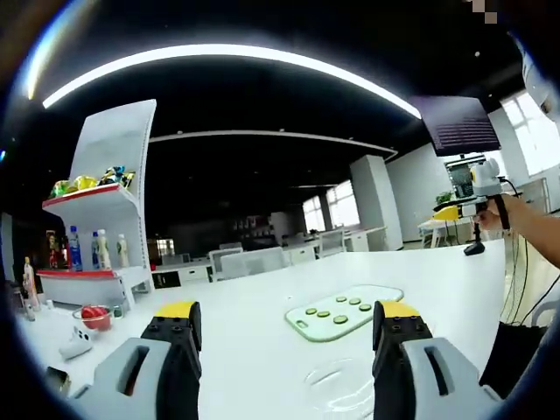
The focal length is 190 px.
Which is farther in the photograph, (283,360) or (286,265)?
(286,265)

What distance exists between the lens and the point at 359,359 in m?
0.200

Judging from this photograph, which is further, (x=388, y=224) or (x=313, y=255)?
(x=388, y=224)

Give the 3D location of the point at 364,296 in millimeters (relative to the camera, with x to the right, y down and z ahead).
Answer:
(217, 228, 440)

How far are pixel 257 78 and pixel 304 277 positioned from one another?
2.301 metres

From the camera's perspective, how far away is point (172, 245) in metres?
3.521

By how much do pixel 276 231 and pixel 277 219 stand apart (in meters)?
0.322

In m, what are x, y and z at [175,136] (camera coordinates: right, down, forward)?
(-1.603, -1.121, 2.180)

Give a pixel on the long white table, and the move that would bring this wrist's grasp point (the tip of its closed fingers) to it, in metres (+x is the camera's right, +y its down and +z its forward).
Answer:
(262, 350), offset (-0.040, 0.209, 0.153)

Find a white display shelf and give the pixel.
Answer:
(109, 219)

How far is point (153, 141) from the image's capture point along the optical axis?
2.172 meters

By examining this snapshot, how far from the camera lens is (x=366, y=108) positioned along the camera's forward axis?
8.742 feet

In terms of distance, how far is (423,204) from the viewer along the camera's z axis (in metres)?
3.816

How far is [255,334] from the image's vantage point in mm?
346

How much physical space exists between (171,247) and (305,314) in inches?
159.29

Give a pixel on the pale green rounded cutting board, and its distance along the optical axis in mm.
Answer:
[343, 311], 378 mm

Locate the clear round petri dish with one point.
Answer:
[339, 386]

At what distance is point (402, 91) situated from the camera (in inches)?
81.34

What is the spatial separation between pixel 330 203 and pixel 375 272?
4986 mm

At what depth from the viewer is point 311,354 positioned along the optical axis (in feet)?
0.803

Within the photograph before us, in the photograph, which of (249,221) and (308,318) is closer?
(308,318)
